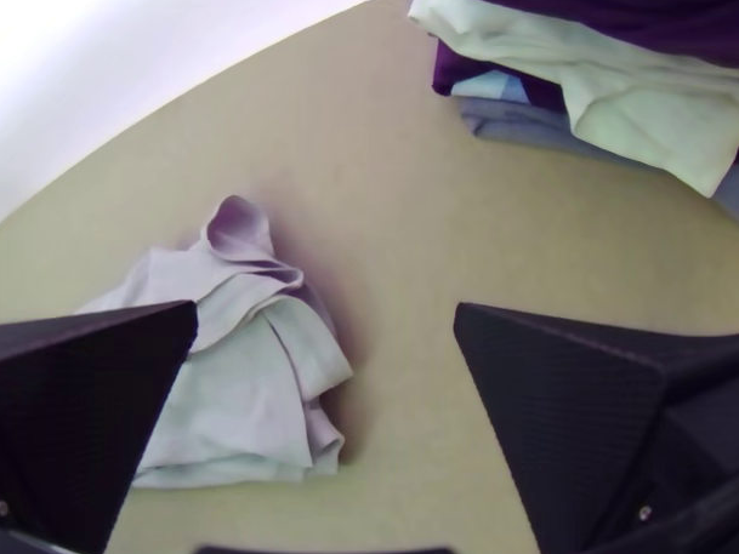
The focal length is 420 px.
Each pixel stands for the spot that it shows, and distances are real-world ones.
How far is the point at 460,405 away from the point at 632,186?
0.595 ft

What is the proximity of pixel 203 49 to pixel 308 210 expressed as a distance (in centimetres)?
25.7

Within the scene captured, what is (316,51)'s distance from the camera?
32.5 centimetres

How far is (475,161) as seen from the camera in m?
0.271

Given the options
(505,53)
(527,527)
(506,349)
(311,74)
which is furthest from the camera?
(311,74)

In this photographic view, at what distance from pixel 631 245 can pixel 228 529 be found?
1.263 feet

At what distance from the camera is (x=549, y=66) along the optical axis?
0.200 meters

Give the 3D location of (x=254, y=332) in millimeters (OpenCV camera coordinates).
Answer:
(-77, 39, 276)

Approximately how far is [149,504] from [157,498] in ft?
0.060

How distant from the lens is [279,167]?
1.065 ft

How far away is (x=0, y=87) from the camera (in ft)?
1.098

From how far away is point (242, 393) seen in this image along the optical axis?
0.284 metres

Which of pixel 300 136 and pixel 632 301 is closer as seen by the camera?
pixel 632 301

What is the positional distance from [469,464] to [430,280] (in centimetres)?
12.9

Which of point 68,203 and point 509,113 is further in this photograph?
point 68,203

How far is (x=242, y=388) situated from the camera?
28.4cm

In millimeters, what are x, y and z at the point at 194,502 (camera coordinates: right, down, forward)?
(-153, 219, 324)

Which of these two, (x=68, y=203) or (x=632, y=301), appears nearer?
(x=632, y=301)

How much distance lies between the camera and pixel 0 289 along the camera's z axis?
512 millimetres

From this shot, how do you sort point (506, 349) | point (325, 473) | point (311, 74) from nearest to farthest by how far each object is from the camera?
1. point (506, 349)
2. point (325, 473)
3. point (311, 74)

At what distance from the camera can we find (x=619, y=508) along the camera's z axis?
5.0 centimetres

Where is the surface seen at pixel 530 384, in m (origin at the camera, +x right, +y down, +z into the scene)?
(0.032, 0.022, 0.078)

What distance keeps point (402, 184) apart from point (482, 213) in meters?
0.061
